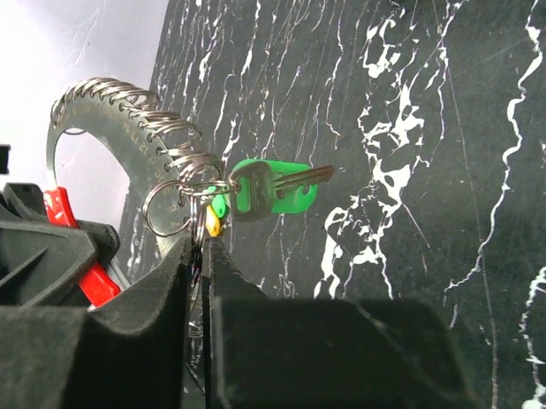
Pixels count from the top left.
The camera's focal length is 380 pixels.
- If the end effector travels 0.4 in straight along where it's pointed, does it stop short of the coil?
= Yes
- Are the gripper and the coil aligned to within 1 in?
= Yes
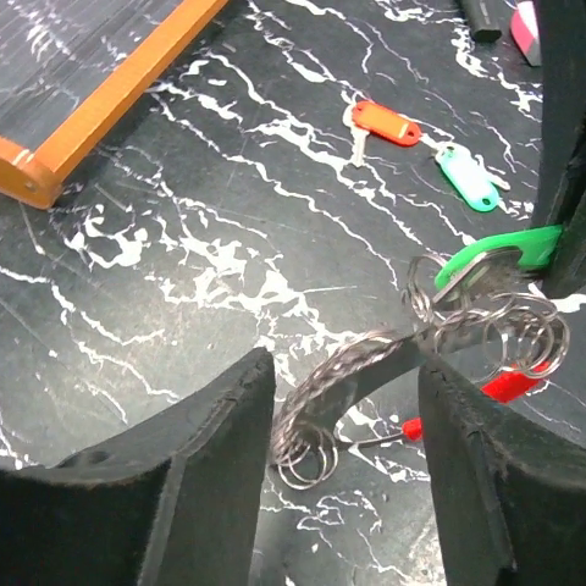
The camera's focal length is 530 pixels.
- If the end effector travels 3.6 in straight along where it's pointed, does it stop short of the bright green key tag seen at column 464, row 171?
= Yes
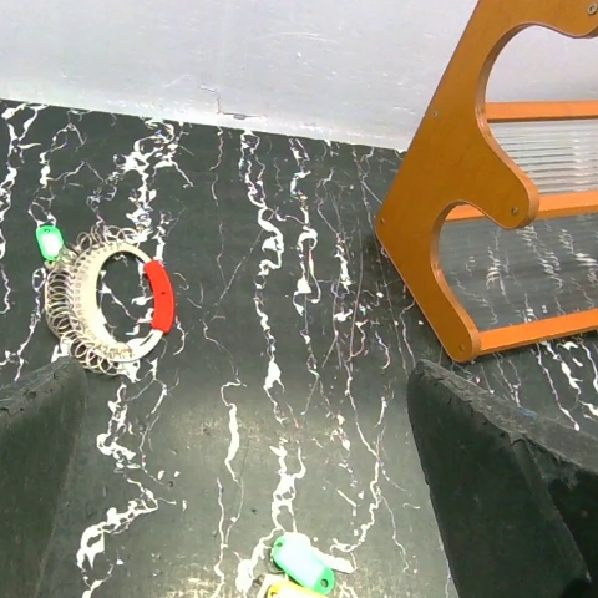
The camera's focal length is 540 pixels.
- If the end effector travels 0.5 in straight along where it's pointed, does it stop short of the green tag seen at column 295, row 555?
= Yes
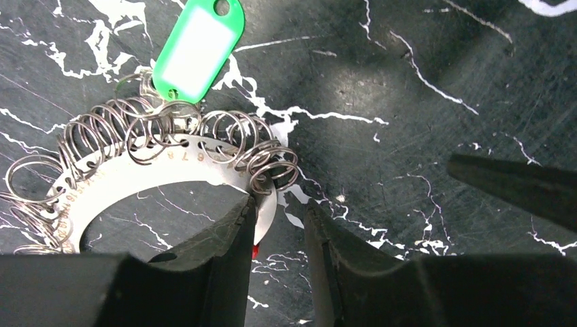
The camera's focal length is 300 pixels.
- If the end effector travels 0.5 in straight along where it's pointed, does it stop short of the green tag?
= Yes
